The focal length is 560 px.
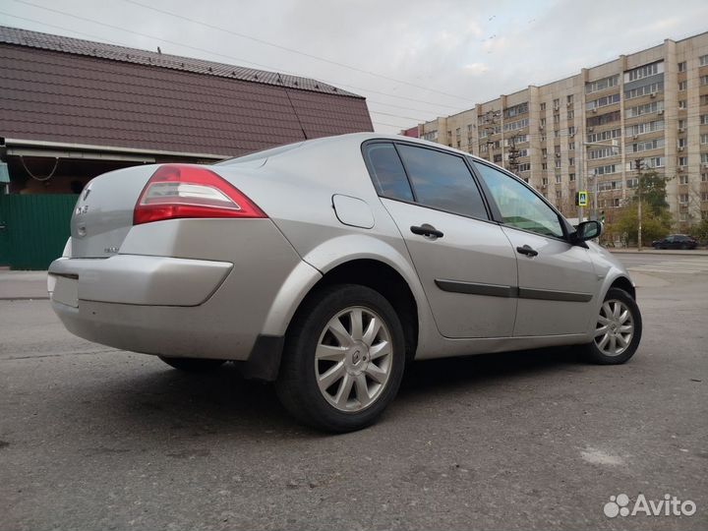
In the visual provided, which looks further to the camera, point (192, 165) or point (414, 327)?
point (414, 327)

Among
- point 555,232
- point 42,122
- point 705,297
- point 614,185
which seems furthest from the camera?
point 614,185

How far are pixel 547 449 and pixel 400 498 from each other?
87 centimetres

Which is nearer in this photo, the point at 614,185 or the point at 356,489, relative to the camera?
the point at 356,489

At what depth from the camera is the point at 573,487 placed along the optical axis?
2.15m

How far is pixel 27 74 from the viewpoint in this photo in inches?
582

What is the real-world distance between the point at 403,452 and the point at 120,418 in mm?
1519

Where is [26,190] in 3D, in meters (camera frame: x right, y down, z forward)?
(-10.42, -2.39, 17.66)

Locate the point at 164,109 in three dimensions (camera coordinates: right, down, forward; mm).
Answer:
(-5687, -4682, 16688)

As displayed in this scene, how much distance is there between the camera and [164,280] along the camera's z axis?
7.57 ft

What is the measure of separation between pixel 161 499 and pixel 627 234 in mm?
65949

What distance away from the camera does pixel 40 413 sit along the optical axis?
3.02 m

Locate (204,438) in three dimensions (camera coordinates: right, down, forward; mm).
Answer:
(-711, 819, 2635)

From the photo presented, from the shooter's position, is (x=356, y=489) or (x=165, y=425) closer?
(x=356, y=489)

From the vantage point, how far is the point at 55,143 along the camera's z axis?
14.5 m

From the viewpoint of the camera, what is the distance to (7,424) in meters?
2.83

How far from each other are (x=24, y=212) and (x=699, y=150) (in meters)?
72.2

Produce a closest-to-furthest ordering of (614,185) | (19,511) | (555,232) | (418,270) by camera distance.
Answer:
(19,511) < (418,270) < (555,232) < (614,185)

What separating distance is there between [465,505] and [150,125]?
1639 cm

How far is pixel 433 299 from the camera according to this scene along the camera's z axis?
3084 mm

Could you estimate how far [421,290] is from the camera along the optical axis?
9.91ft

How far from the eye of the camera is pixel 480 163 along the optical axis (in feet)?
12.8

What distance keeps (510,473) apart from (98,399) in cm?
239
